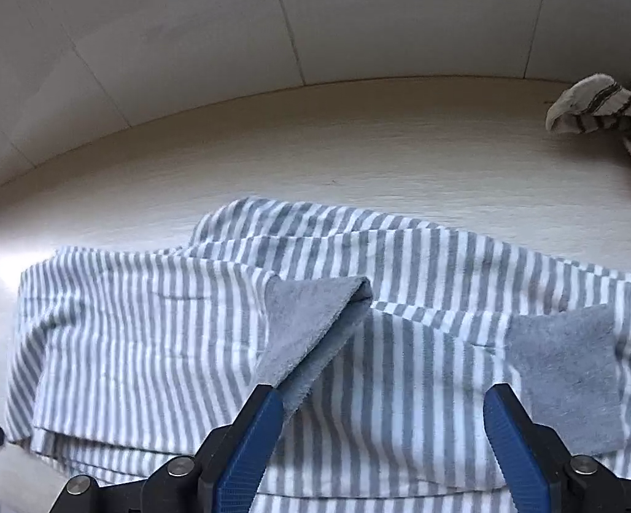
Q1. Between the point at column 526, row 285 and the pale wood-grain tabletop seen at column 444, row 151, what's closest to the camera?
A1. The point at column 526, row 285.

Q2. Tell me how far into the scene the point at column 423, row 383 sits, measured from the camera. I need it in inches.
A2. 7.3 in.

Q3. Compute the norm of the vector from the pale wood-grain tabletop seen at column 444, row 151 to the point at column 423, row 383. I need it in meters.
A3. 0.168 m.

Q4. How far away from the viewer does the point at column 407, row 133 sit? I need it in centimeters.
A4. 27.4 cm.

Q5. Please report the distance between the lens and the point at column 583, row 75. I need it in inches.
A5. 9.9 in.

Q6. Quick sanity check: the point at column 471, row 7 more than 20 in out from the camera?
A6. No.

